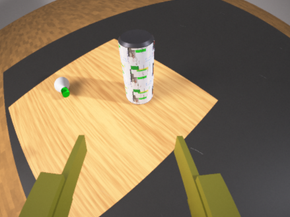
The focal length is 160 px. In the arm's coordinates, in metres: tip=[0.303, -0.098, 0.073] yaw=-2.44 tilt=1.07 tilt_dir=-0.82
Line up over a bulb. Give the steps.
Bulb: at (62, 86)
Spot straight below the gripper: (137, 178)
Error right in the picture ≈ -0.156 m
Error up in the picture ≈ 0.179 m
Picture right, in the arm's axes = (cos(yaw), sin(yaw)) = (cos(-2.44), sin(-2.44)) = (-0.764, -0.645)
Picture up, in the arm's axes = (-sin(yaw), cos(yaw)) = (0.645, -0.764)
Move = error right × picture right + error up × picture up = -0.156 × (-0.764, -0.645) + 0.179 × (0.645, -0.764) = (0.235, -0.036) m
Target = tip + move = (0.303, -0.098) + (0.235, -0.036) = (0.538, -0.134) m
Distance to move = √(0.235² + (-0.036)²) = 0.238 m
Lined up to begin with (within 0.02 m)? 0.238 ≥ 0.02, so no
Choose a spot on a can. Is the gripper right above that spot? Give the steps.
Can: at (137, 64)
Spot straight below the gripper: (137, 178)
Error right in the picture ≈ 0.006 m
Error up in the picture ≈ 0.137 m
Picture right, in the arm's axes = (cos(yaw), sin(yaw)) = (cos(-2.44), sin(-2.44)) = (-0.764, -0.645)
Picture up, in the arm's axes = (-sin(yaw), cos(yaw)) = (0.645, -0.764)
Move = error right × picture right + error up × picture up = 0.006 × (-0.764, -0.645) + 0.137 × (0.645, -0.764) = (0.084, -0.109) m
Target = tip + move = (0.303, -0.098) + (0.084, -0.109) = (0.387, -0.207) m
Distance to move = √(0.084² + (-0.109)²) = 0.138 m
Lined up (within 0.02 m)? 0.138 ≥ 0.02, so no
